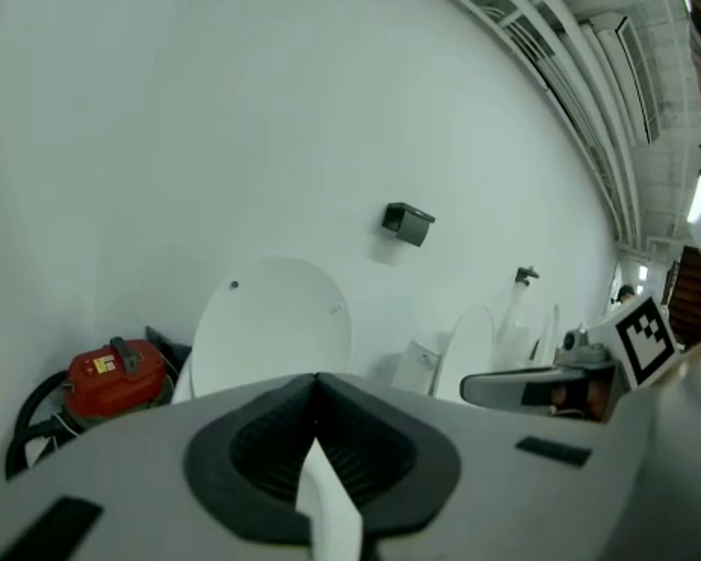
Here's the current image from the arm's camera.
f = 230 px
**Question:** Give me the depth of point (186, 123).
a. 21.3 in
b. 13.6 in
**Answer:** a. 21.3 in

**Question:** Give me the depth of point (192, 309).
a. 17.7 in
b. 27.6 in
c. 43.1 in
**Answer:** b. 27.6 in

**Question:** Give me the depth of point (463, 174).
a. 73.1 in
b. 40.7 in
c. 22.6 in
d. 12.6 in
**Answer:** b. 40.7 in

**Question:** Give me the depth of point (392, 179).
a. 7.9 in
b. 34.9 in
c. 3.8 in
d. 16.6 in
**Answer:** b. 34.9 in

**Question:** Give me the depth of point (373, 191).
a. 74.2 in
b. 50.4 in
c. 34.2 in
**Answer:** c. 34.2 in

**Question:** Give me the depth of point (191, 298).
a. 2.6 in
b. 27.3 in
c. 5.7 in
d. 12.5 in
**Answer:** b. 27.3 in

